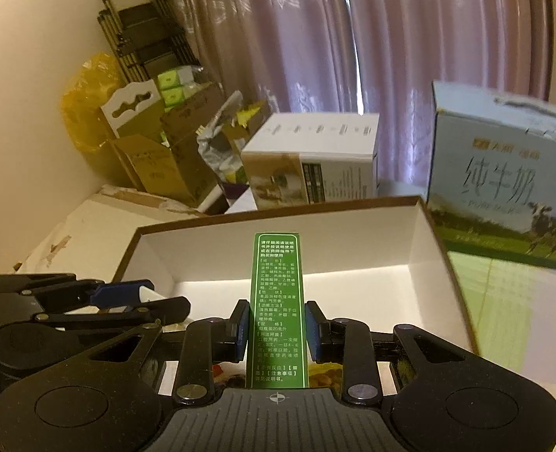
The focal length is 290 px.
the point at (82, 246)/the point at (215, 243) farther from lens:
the point at (82, 246)
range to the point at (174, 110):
95cm
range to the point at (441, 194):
31cm
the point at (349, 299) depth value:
35cm
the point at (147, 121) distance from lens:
113cm
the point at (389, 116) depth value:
123cm
